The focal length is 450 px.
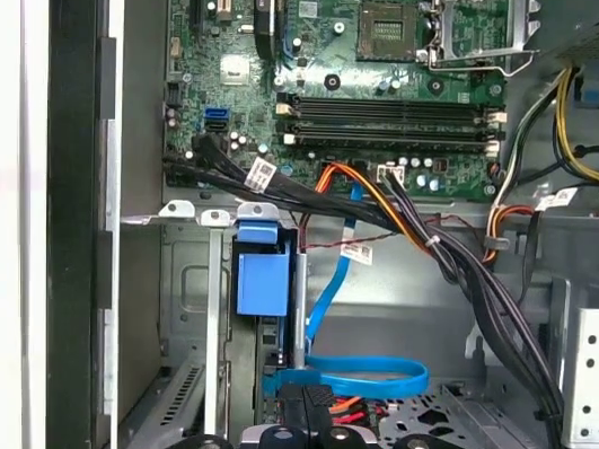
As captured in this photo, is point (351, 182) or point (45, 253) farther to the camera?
point (351, 182)

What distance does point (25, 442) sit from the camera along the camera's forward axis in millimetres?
347

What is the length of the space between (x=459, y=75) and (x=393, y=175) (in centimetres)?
9.8

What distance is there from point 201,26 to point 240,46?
3.1 cm

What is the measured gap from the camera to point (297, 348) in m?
0.203

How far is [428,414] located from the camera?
0.311m

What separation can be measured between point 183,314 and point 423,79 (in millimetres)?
251

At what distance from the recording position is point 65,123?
0.167 metres

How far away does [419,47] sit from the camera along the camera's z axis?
0.330 metres

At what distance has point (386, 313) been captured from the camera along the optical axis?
1.162 ft

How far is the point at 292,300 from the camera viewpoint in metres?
0.203

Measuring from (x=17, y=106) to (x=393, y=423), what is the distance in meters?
0.363

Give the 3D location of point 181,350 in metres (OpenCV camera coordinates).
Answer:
(-0.092, 0.098, 0.342)

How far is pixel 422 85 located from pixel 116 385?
280mm

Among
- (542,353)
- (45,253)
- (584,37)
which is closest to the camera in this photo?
(45,253)

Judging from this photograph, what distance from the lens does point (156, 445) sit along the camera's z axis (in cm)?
21.5

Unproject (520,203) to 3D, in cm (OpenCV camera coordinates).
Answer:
(16.5, -1.6, 34.3)

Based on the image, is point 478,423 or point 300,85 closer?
point 478,423

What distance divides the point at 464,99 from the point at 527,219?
101mm

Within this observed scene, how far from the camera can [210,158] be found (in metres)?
0.280

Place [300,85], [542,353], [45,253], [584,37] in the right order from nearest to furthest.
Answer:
1. [45,253]
2. [542,353]
3. [584,37]
4. [300,85]

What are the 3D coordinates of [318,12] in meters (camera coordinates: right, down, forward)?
(0.014, -0.153, 0.327)

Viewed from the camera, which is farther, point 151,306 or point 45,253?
point 151,306
